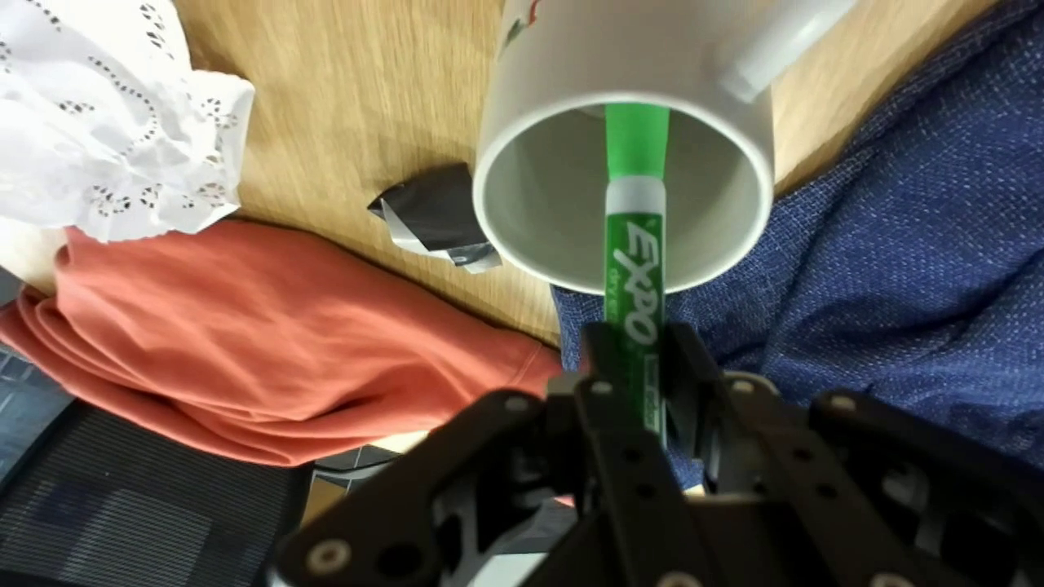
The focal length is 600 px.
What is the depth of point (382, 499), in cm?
9.3
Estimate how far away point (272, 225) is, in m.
0.38
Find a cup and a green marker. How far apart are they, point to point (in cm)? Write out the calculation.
Cup: pixel (690, 55), depth ≈ 15.1 cm
Green marker: pixel (636, 121), depth ≈ 16.6 cm
Gap across the image ≈ 1.6 cm
Depth gap = 16.6 − 15.1 = 1.5 cm
Straight-line distance = √(gap across the image² + depth gap²) = √(1.6² + 1.5²) = 2.2 cm
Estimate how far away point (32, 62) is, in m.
0.27
